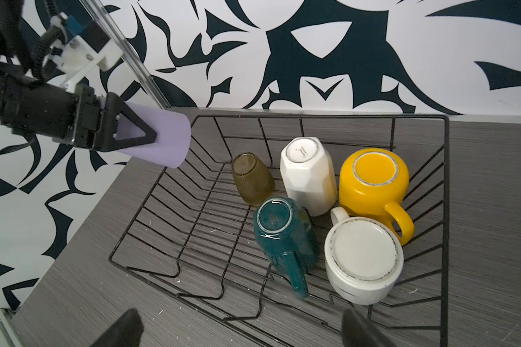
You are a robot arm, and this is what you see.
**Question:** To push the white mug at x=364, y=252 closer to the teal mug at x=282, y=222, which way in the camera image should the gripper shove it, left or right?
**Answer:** left

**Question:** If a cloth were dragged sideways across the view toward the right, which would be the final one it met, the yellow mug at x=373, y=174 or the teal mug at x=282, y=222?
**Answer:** the yellow mug

